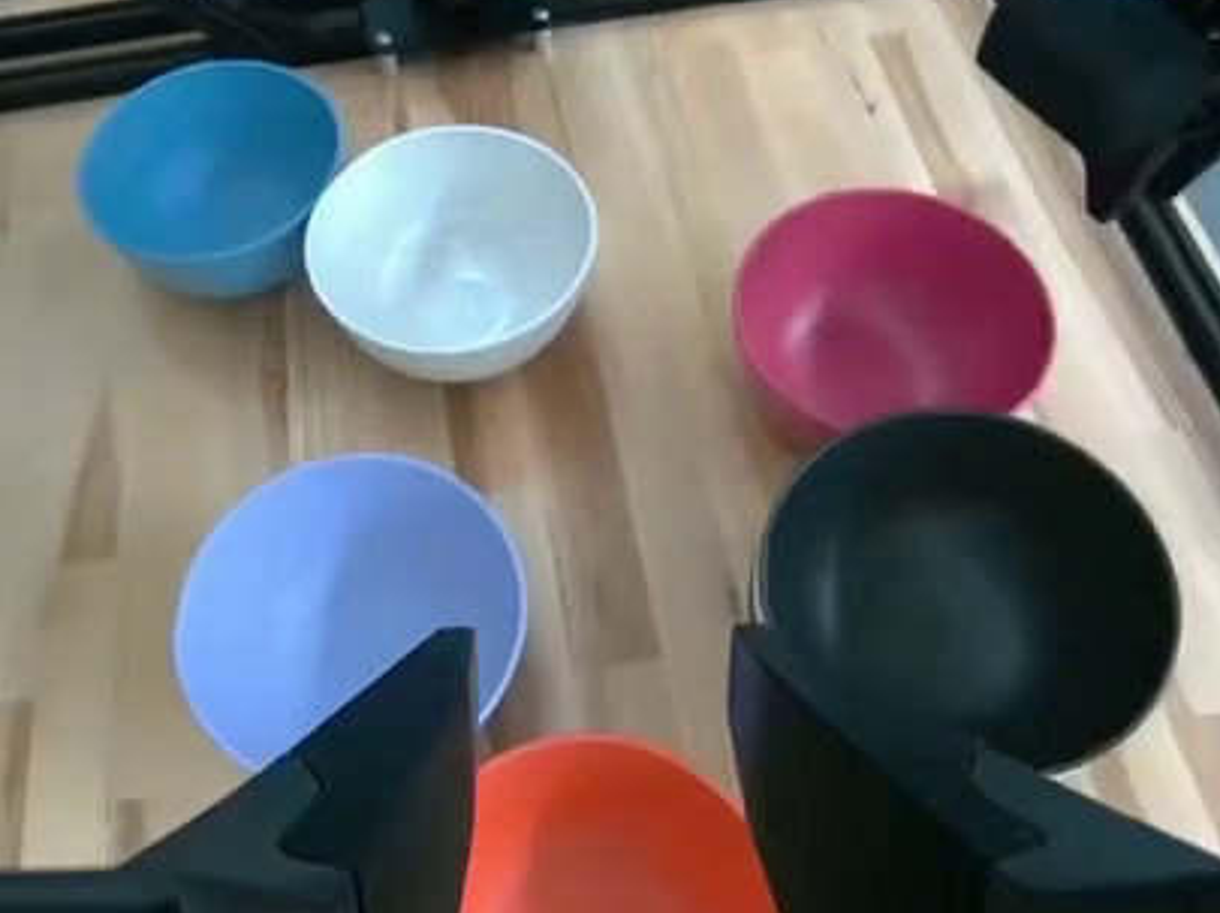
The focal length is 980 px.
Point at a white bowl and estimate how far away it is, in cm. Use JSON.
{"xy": [453, 224], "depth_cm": 55.7}
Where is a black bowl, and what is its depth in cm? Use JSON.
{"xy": [968, 589], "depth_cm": 43.0}
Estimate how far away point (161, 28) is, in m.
0.68
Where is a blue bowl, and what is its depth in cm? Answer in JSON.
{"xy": [212, 161], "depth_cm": 59.4}
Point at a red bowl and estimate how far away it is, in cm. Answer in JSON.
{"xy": [887, 302], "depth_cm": 52.5}
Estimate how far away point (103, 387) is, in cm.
56.3
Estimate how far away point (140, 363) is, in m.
0.57
